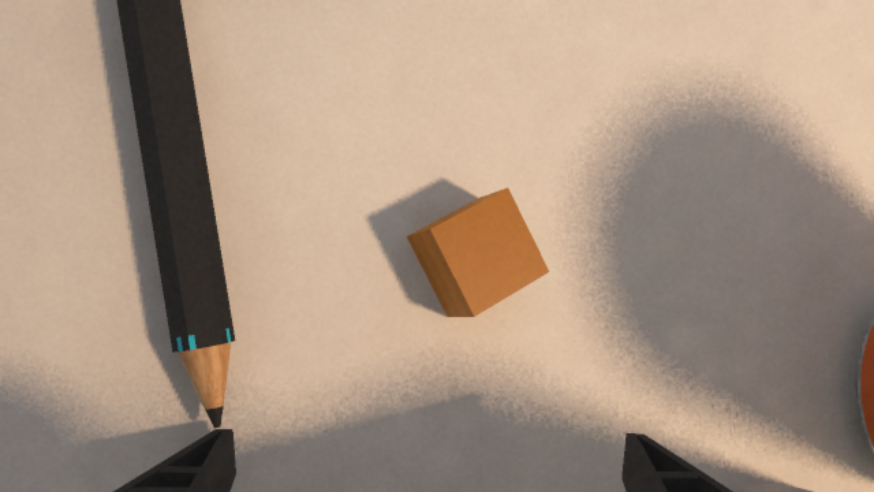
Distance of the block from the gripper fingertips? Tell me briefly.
Distance from the fingertips to the block: 3.5 cm.
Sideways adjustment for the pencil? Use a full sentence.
Measured left/right from the fingertips, the pencil sits 4.0 cm left.
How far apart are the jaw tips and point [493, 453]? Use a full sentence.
The separation between the fingertips and point [493, 453] measures 2.4 cm.
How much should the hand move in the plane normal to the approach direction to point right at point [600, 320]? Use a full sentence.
Pointing the fingers straight at point [600, 320] calls for a shift of 3.5 cm right and 0.8 cm up.
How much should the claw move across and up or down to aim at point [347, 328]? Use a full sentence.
To center point [347, 328] on the tool axis, the gripper moves 1.5 cm left and 1.4 cm up.
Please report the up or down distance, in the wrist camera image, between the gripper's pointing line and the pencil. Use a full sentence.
The vertical component of the pencil's offset from the gripper axis, in the wrist image, is 4.2 cm up.
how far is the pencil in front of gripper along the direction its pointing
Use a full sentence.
The axial distance from the jaws to the pencil is 0.9 cm.
